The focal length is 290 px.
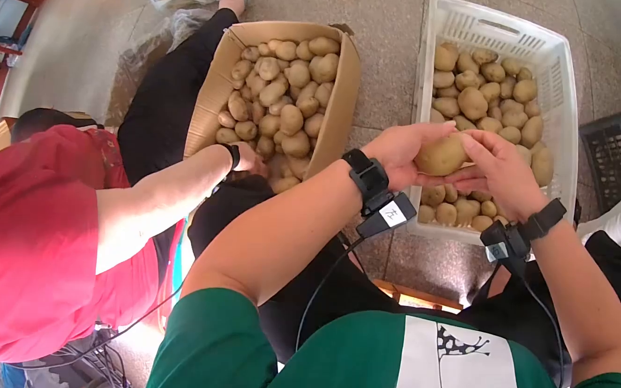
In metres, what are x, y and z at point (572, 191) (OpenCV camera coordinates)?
(0.458, -0.026, 0.352)

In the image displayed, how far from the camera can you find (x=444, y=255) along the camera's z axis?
650 millimetres

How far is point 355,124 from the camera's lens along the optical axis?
27.87 inches

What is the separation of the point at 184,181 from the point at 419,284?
0.579 meters

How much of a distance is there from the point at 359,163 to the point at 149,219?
11.63 inches

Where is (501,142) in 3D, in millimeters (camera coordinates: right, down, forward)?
(227, -71, 291)

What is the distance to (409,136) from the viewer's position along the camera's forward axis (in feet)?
1.011

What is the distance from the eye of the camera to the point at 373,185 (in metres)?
0.304

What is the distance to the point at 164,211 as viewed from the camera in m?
0.382

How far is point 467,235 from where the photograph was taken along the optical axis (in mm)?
402

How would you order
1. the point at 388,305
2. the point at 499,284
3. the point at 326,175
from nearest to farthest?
1. the point at 326,175
2. the point at 388,305
3. the point at 499,284

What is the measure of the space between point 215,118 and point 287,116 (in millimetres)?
226

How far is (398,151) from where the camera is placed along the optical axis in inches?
12.08

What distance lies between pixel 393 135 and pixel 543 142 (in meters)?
0.421

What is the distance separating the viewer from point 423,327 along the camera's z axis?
251mm

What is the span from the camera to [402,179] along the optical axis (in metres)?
0.334

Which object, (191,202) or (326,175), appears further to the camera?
(191,202)

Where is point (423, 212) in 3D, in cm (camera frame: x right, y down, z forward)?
(19.5, 2.9, 47.1)

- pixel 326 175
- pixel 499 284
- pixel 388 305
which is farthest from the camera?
pixel 499 284

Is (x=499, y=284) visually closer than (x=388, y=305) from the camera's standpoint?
No

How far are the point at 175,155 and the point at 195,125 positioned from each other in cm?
9.0

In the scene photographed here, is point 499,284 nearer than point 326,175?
No

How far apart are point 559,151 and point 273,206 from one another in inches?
21.13
